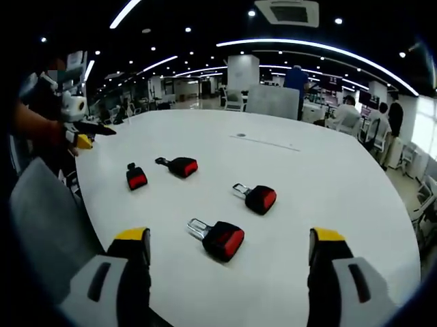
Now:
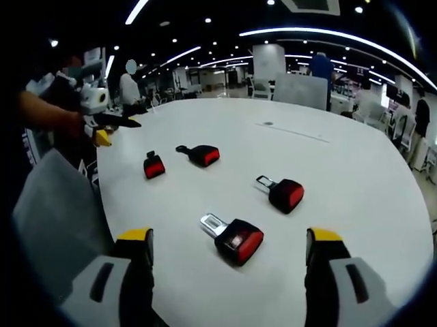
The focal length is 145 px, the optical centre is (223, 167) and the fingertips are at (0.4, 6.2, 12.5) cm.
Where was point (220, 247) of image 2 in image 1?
[207, 247]
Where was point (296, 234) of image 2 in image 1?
[273, 232]
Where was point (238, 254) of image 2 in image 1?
[224, 251]
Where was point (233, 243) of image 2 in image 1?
[219, 241]
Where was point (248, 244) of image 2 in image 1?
[232, 241]
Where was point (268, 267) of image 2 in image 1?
[251, 262]
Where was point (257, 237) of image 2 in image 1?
[239, 235]
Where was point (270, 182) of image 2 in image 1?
[245, 188]
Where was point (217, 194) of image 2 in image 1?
[198, 201]
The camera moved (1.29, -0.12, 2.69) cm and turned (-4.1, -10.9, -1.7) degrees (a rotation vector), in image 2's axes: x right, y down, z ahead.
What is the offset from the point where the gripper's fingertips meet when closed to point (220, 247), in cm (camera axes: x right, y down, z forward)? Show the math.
Match in image 1: (207, 247)
Lens distortion: too large to triangulate
Depth ≈ 14.8 cm
Right of the camera ≈ -0.3 cm
Down from the camera ≈ 9.2 cm
From the fingertips = (right, down, depth) − fingertips = (-0.3, 9.2, 14.8) − (0.4, 6.2, 12.5) = (-0.7, 3.0, 2.3) cm
Between the fingers? no
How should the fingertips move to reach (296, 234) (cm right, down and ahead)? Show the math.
Match in image 1: (273, 232)
Lens distortion: too large to triangulate
Depth ≈ 16.4 cm
Right of the camera ≈ 10.0 cm
Down from the camera ≈ 9.2 cm
From the fingertips = (right, down, depth) − fingertips = (10.0, 9.2, 16.4) − (0.4, 6.2, 12.5) = (9.6, 3.0, 3.9) cm
Between the fingers? no
